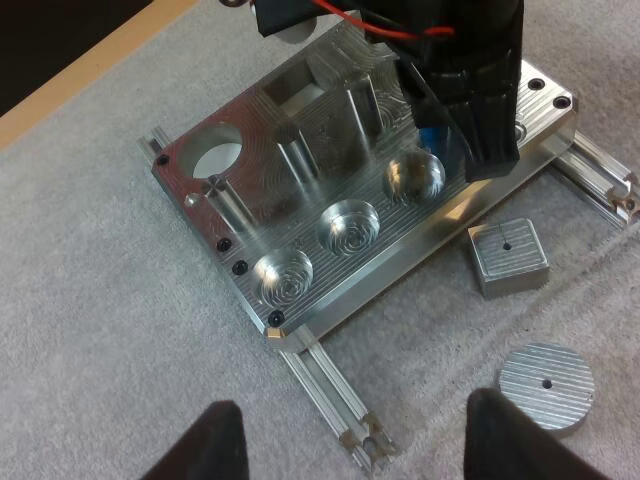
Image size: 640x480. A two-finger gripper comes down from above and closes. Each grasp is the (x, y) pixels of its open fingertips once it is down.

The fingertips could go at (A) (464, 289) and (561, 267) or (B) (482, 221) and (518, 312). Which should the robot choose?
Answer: A

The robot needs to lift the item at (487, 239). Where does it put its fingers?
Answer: [[468, 291], [551, 250]]

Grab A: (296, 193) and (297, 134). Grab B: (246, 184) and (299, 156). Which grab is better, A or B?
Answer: A

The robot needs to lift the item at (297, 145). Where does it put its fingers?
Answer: [[274, 176], [327, 149]]

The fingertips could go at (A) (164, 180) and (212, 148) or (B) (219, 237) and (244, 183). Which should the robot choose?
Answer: B

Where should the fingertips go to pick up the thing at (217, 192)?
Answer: [[208, 227], [256, 191]]

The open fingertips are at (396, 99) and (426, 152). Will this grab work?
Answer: No

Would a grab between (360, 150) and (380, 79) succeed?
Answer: Yes

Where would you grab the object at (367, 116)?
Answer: [[341, 107], [392, 121]]

